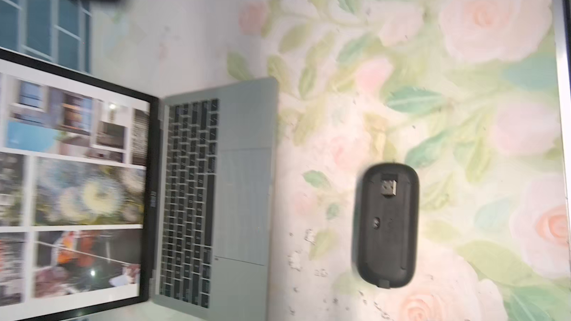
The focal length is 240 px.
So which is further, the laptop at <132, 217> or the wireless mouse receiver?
the laptop

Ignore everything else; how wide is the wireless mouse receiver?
Close to 5.6 centimetres.

